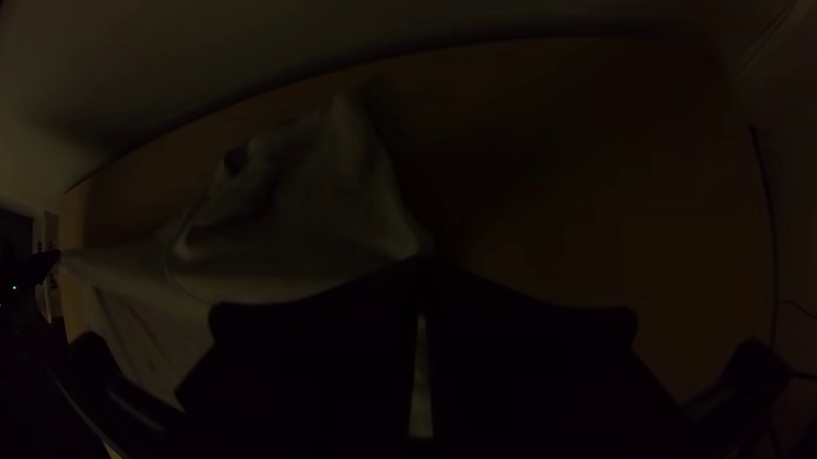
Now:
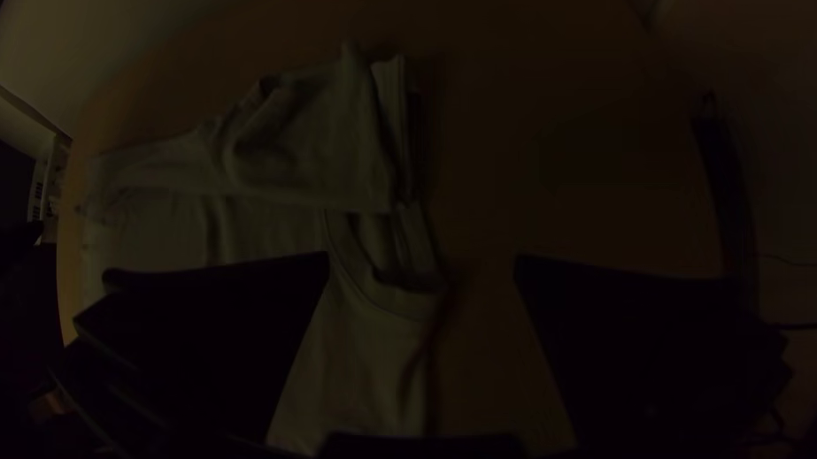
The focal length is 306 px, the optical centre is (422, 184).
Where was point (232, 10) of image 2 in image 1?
[170, 141]
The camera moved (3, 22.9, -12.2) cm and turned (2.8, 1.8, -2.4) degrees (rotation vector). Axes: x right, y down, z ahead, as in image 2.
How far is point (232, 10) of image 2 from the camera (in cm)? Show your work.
Same point in image 1: (170, 141)
Lens distortion: too large to triangulate
Depth ≈ 35.0 cm
